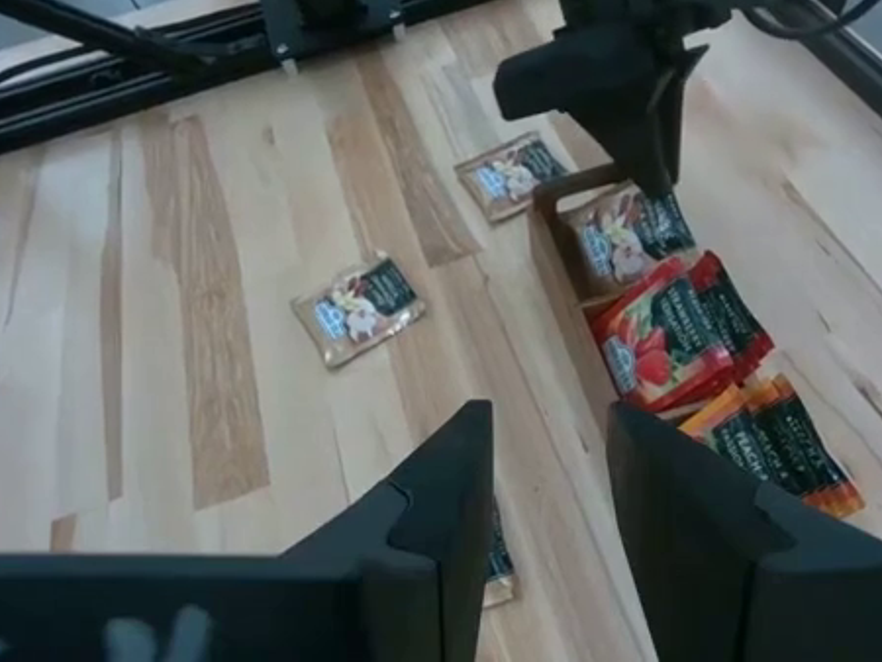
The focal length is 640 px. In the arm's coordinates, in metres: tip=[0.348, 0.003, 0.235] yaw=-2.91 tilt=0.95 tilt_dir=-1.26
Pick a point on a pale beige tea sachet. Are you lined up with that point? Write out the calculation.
Pale beige tea sachet: at (616, 236)
Spot straight below the gripper: (565, 628)
Offset right in the image ≈ 0.043 m
Offset up in the image ≈ 0.207 m
Image right, in the arm's axes = (cos(yaw), sin(yaw)) = (cos(-2.91), sin(-2.91)) = (-0.973, -0.230)
Image up, in the arm's axes = (-sin(yaw), cos(yaw)) = (0.230, -0.973)
Move = offset right · image right + offset up · image up = 0.043 · (-0.973, -0.230) + 0.207 · (0.230, -0.973) = (0.006, -0.211) m
Goal = tip + move = (0.348, 0.003) + (0.006, -0.211) = (0.354, -0.208) m
Distance to move = √(0.006² + (-0.211)²) = 0.211 m
Lined up (within 0.02 m)? 0.211 ≥ 0.02, so no
